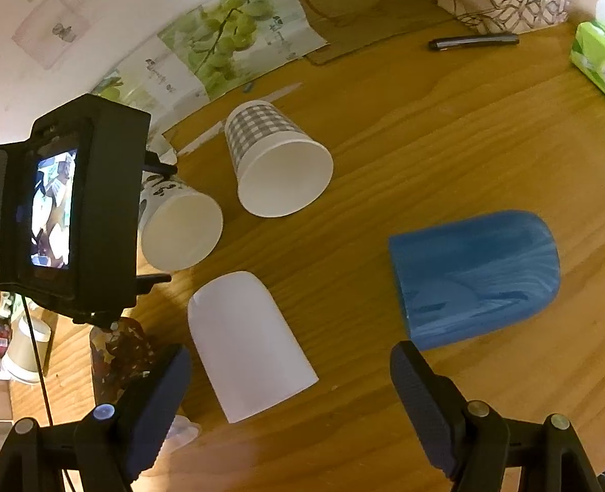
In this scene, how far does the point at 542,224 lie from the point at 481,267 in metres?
0.052

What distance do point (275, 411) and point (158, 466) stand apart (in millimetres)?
150

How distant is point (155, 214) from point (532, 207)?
0.289 m

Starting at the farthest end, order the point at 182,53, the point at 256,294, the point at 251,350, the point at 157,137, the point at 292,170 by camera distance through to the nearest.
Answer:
1. the point at 157,137
2. the point at 182,53
3. the point at 292,170
4. the point at 256,294
5. the point at 251,350

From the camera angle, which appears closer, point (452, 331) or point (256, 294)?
point (452, 331)

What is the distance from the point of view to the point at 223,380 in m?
0.177

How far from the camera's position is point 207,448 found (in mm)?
217

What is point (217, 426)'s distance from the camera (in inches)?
8.70

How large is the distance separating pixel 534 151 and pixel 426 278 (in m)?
0.175

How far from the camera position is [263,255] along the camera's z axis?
254 millimetres

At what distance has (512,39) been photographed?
9.00 inches

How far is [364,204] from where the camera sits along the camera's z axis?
0.239m

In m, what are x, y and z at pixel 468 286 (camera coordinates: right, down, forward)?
(0.087, 0.020, 0.146)

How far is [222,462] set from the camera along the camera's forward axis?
0.688ft

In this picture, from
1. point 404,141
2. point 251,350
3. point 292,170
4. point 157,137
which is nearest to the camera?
point 251,350

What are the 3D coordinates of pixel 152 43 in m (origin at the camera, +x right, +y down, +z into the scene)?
(-0.165, -0.230, 0.267)

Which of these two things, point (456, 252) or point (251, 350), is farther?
point (251, 350)

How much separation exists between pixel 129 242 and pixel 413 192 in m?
0.198

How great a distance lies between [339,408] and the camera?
199 mm

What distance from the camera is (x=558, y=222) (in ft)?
0.600

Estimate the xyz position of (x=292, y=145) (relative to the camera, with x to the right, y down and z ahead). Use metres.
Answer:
(-0.006, -0.067, 0.201)

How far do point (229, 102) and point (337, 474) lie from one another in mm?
378

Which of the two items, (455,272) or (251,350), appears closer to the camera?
(455,272)
